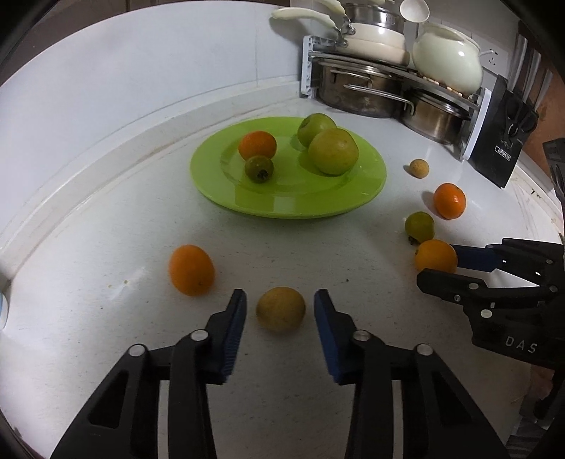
How far away does point (261,194) sit from the point where this was shot? -> ~19.6cm
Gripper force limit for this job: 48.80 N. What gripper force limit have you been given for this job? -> The gripper force limit is 48.80 N.
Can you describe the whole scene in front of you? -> A pale countertop holds a round plate with several fruits on it, and more small fruits are scattered around the surface. Pots and pans sit on and under a rack at the back, next to a dark knife block. My gripper's black fingers are at the bottom, and another black gripper reaches in from the right.
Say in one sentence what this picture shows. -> It shows a kitchen counter with fruit on and around a plate, cookware at the back, and two black robot grippers.
What depth would a depth sensor at the camera report for the little dark green fruit seen at (260,168)? -> ~19.8cm
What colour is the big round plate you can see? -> Bright lime green.
